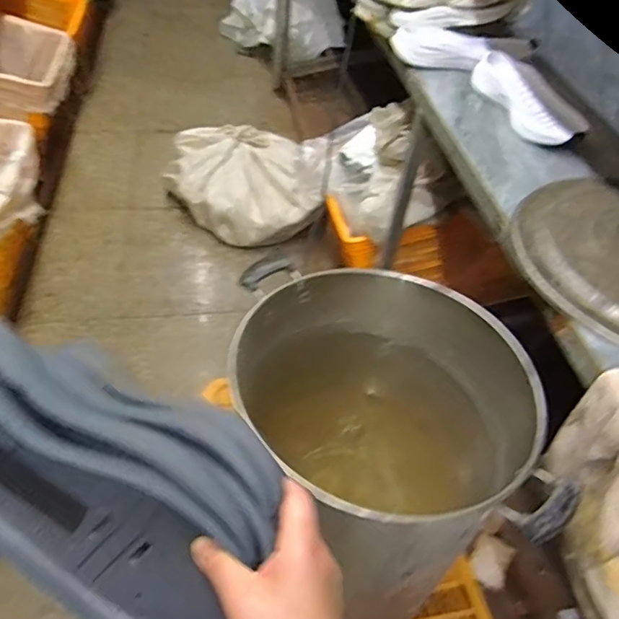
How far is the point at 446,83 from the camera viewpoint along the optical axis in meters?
1.16

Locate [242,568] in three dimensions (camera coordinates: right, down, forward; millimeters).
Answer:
(-41, 157, 332)

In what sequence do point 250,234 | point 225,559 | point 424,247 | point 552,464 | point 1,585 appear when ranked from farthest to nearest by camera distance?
point 250,234, point 424,247, point 1,585, point 552,464, point 225,559

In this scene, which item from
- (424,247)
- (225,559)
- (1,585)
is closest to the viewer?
(225,559)

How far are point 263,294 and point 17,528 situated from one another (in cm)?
46.0

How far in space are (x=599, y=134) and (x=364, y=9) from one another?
2.034 ft

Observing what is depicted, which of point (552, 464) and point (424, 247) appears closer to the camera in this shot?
point (552, 464)

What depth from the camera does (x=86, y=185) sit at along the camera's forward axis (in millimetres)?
2374

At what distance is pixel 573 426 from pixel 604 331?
0.13 metres

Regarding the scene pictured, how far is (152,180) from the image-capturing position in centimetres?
236.0

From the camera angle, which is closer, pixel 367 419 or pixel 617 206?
pixel 617 206

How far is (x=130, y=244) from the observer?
2.12 metres

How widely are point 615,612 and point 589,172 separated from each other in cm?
67.9

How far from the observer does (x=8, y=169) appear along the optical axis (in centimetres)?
155.0

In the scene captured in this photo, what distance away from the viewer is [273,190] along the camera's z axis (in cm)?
207.6

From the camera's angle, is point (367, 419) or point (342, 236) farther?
point (342, 236)

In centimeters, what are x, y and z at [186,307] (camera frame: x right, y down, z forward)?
(-45.0, -0.7, 200.3)

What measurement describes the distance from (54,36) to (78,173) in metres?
0.55

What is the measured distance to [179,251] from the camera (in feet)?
7.00

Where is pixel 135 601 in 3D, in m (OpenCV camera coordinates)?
(-0.117, 0.196, 0.368)

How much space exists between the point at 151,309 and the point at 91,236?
1.394ft

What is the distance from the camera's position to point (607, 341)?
2.166 feet

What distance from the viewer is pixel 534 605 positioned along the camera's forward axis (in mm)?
1382
